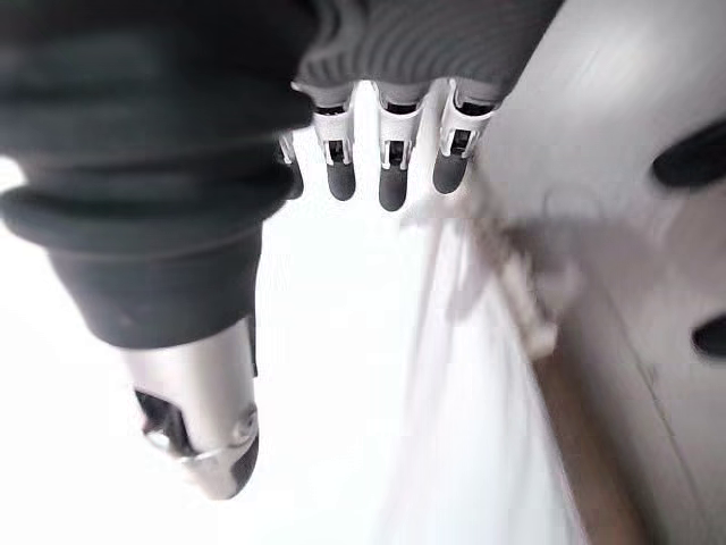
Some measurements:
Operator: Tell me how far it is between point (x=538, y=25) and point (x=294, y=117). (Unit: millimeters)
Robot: Close to 49 millimetres.
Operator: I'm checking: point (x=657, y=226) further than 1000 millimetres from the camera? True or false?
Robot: False.
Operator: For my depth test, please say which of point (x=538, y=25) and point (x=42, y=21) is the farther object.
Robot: Point (x=538, y=25), I'd say.
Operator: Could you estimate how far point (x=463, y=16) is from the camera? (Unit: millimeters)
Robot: I'd estimate 63 millimetres.
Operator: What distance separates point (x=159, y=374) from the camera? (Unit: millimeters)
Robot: It's roughly 68 millimetres from the lens.
